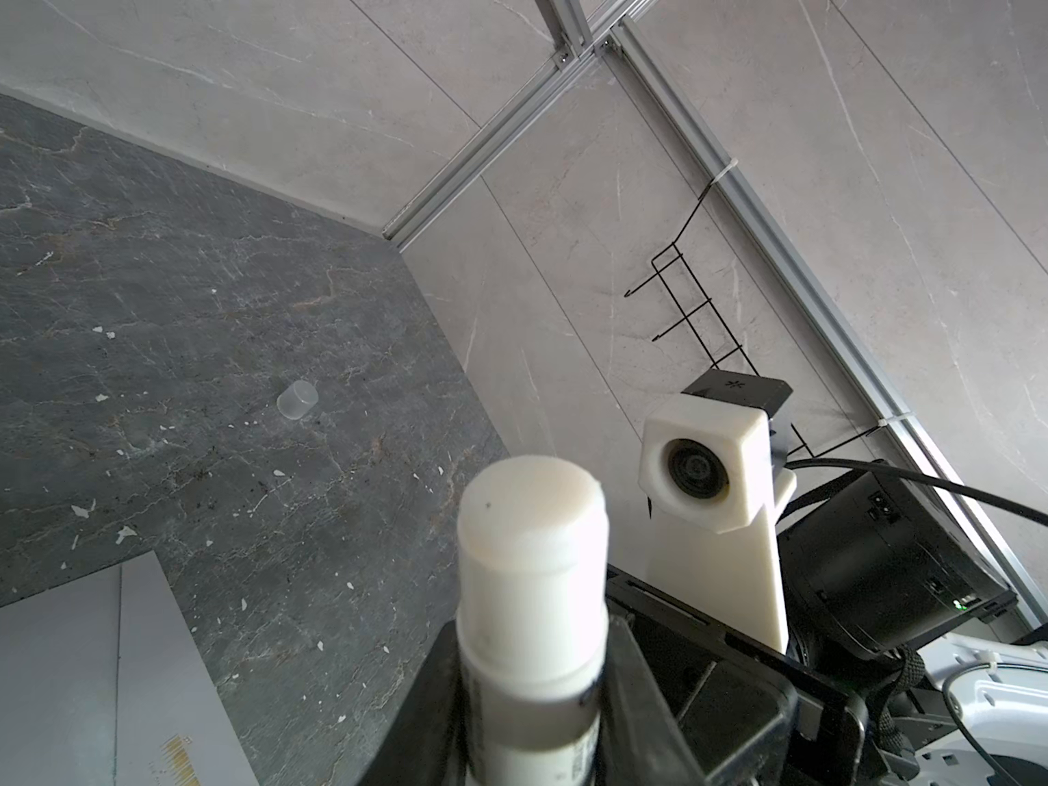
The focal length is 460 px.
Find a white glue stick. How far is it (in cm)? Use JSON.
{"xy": [532, 569], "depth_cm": 6.1}
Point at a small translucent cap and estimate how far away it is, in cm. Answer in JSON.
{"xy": [296, 399], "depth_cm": 40.9}
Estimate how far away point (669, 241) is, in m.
0.683
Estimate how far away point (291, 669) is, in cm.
31.0
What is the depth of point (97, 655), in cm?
23.7
